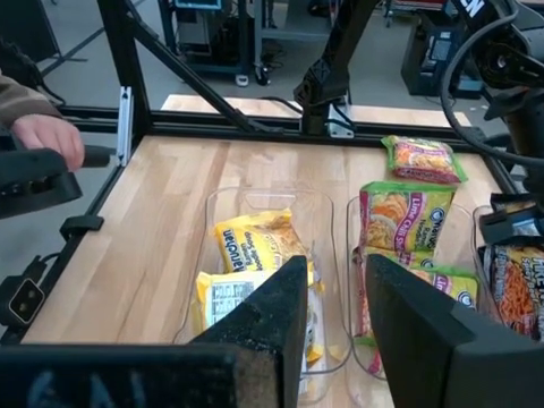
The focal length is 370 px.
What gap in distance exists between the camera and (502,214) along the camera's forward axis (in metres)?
0.404

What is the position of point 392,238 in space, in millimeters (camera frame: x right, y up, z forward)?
(165, -47, 487)

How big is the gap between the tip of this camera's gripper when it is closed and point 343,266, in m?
0.443

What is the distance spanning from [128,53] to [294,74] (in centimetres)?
249.0

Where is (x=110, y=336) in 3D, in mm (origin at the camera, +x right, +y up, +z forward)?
(-195, -161, 457)

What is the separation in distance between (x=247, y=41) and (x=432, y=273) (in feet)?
8.930

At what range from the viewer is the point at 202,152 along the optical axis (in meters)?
0.750

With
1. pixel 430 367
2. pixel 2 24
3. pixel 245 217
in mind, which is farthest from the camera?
pixel 2 24

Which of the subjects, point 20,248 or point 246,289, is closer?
point 246,289

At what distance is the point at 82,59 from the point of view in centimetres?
309.7

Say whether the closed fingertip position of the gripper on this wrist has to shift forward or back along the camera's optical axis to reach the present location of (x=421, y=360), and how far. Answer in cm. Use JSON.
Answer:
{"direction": "back", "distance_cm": 4.2}

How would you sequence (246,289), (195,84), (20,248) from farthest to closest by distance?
(20,248) → (195,84) → (246,289)

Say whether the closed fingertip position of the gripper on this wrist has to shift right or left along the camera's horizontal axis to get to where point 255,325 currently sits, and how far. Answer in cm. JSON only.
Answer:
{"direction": "left", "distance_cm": 2.2}

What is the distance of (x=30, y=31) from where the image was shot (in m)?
2.870

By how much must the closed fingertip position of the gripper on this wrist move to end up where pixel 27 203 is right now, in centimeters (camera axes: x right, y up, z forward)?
(-24.2, 1.9, 24.3)

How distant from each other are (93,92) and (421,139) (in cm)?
257.9

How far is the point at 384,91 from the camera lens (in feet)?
9.260

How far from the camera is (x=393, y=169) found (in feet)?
2.237

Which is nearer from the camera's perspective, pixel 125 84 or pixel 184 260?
pixel 184 260

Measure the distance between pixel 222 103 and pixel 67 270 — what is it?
403 mm

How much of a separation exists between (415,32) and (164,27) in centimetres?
195.7

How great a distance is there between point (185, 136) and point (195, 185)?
165 mm

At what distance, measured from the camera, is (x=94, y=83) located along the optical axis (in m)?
2.775

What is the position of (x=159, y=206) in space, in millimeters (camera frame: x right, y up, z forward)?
(-188, -5, 629)

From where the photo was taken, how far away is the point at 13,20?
2729 mm

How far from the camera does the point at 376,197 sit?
46.2 cm
